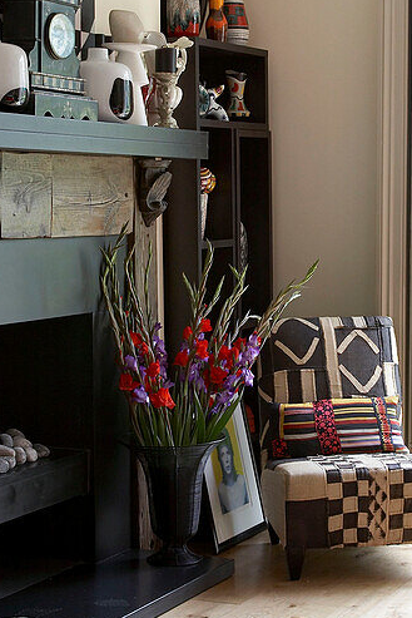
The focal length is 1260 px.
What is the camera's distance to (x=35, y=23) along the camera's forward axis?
142 inches

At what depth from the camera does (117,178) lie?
427cm

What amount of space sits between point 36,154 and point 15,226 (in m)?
0.24

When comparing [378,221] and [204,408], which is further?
[378,221]

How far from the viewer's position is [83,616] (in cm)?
378

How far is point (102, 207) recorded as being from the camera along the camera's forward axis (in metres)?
4.18

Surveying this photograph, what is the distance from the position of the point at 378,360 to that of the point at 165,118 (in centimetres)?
122

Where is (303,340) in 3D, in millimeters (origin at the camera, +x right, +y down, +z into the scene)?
(362, 115, 4685)

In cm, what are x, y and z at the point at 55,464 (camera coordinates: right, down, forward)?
(-46, 48, 400)

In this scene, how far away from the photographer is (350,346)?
4698 mm

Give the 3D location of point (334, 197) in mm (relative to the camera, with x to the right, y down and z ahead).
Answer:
(540, -467, 5252)

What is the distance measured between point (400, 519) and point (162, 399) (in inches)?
35.7

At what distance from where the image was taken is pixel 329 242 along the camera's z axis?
5.28m

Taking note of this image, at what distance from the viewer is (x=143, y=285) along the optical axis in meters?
4.36

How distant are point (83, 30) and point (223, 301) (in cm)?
139

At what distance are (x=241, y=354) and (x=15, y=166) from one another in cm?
102

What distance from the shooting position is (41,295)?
3.88 metres

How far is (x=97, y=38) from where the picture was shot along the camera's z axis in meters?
4.17

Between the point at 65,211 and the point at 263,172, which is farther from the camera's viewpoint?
the point at 263,172

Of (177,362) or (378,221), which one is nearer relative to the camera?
(177,362)

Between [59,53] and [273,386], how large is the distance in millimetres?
1565
